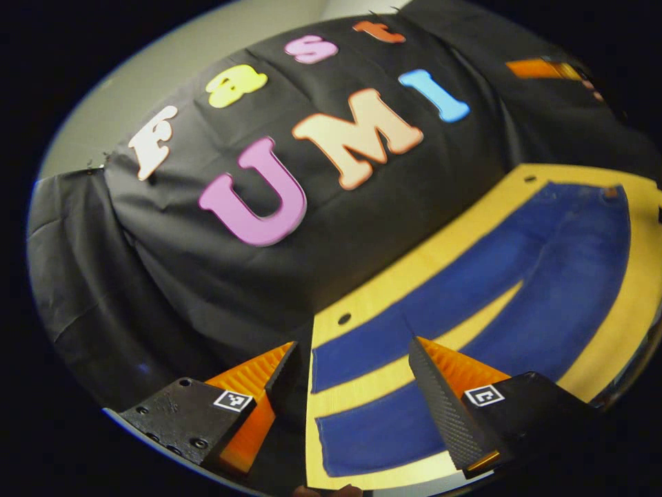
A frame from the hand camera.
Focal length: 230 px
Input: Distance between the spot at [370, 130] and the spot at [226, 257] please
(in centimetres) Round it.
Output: approximately 67 cm
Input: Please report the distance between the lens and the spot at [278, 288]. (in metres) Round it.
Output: approximately 0.78 m
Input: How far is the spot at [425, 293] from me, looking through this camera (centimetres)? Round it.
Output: approximately 52 cm
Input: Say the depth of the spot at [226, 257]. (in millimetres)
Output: approximately 706 mm
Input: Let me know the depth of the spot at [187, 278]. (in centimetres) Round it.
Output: approximately 74 cm
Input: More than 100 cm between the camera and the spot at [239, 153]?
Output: no
